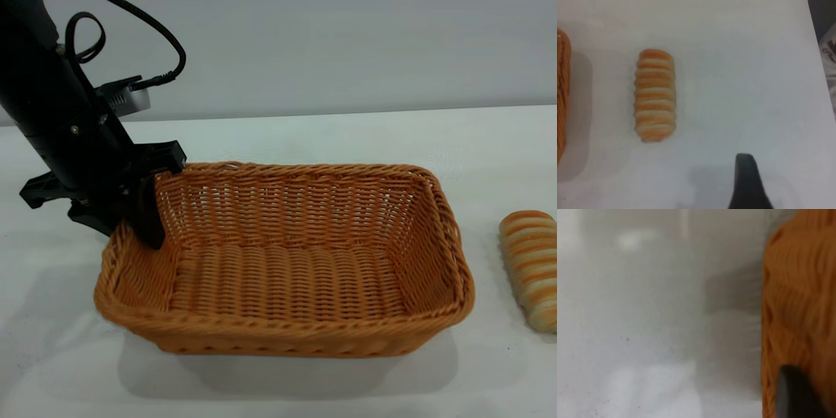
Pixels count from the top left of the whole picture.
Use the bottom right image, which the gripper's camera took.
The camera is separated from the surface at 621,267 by 15.9 cm.
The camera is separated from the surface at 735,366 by 20.0 cm.
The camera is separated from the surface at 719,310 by 18.3 cm.
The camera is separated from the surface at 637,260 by 16.0 cm.
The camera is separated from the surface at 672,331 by 17.9 cm.
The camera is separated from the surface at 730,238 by 16.9 cm.
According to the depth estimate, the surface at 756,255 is 17.7 cm from the camera.
